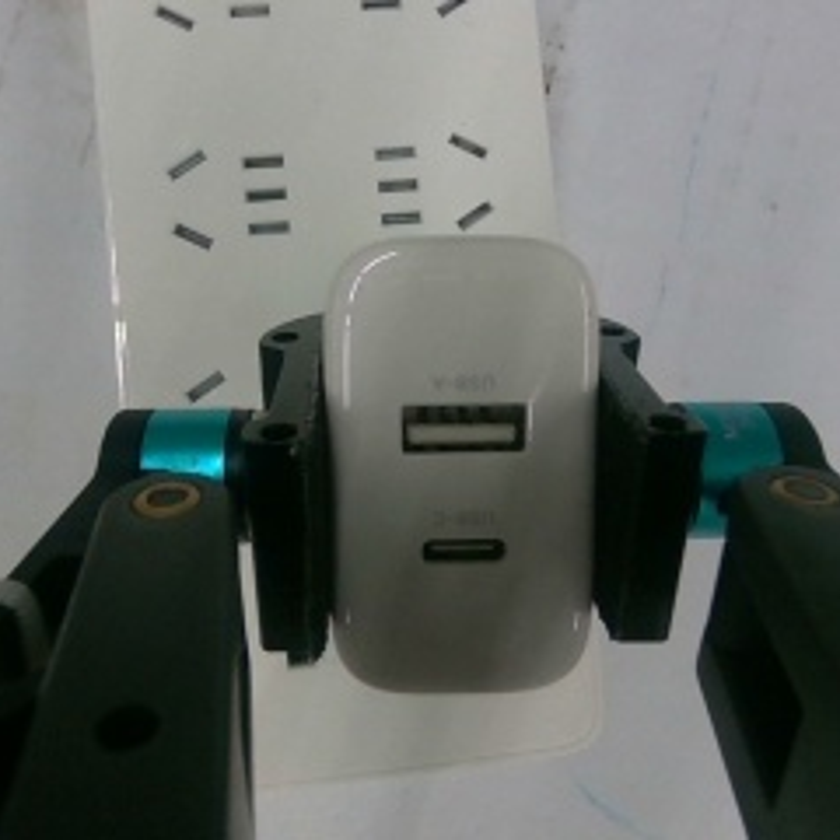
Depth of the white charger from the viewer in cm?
The white charger is at a depth of 9.2cm.
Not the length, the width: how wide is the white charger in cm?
The width across the white charger works out to 3.2cm.
